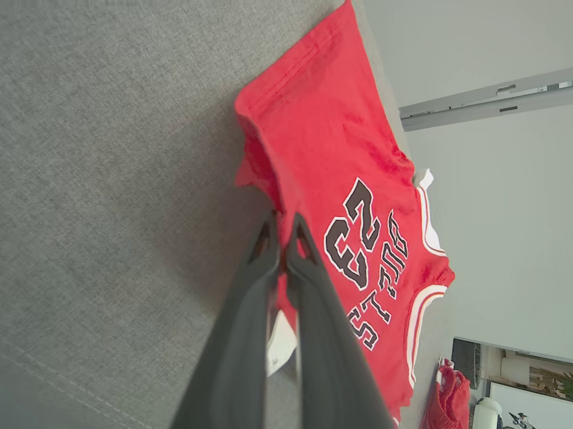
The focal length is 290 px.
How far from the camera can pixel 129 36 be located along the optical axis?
141 millimetres

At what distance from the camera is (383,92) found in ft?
1.217

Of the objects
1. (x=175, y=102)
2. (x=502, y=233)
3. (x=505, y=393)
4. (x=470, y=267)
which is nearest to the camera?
(x=175, y=102)

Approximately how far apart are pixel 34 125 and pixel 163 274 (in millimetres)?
96

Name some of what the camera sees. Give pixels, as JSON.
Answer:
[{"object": "red hem", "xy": [256, 149]}]

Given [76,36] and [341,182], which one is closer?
[76,36]

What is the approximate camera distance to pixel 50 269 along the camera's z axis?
12.9 cm

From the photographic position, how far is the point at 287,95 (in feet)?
0.747

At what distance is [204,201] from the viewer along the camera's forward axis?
17.7cm

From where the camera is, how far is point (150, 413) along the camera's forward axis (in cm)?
17.3

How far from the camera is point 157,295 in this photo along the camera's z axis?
0.538ft

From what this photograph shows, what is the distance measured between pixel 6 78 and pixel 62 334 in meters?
0.120

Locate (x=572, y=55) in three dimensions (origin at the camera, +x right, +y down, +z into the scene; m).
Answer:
(0.576, -0.319, 0.564)

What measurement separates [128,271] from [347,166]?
0.709 feet

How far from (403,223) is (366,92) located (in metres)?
0.176

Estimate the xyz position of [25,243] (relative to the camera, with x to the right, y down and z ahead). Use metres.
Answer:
(-0.117, 0.013, 0.122)

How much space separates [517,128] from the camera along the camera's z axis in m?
0.705

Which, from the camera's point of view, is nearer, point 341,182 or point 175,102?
point 175,102
